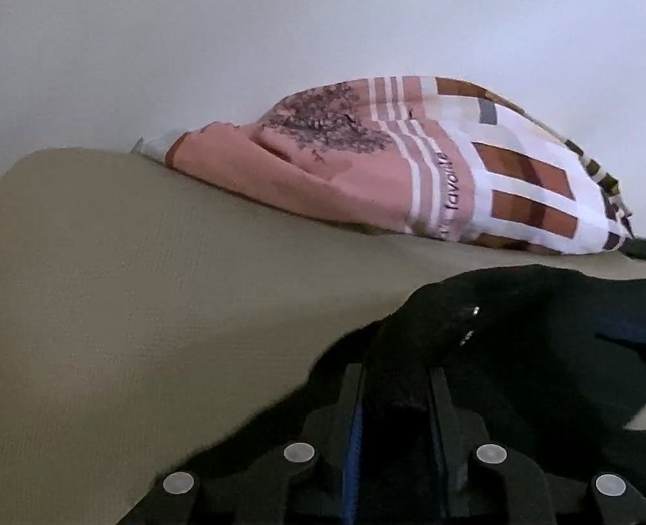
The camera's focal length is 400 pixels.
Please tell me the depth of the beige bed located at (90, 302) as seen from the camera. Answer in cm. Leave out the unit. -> 25.8
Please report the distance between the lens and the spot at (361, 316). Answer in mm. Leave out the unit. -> 325
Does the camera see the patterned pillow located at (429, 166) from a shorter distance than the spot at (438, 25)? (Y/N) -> Y
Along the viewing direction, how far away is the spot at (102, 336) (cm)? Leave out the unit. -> 24.2
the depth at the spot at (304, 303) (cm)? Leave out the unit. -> 32.1
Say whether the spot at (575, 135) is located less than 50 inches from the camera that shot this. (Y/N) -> Y
